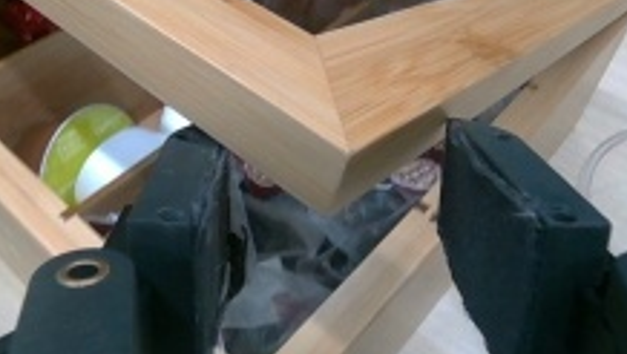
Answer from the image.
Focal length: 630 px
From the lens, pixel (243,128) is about 3.6 inches away.
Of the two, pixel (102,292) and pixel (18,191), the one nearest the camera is pixel (102,292).
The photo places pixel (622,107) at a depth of 12.8 inches.
